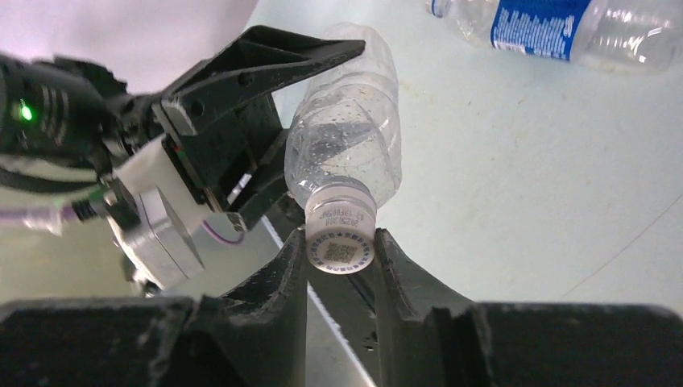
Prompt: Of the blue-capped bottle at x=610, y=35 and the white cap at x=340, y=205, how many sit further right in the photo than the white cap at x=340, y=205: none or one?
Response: One.

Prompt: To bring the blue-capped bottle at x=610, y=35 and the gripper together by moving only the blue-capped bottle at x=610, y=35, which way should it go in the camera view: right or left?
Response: Left.

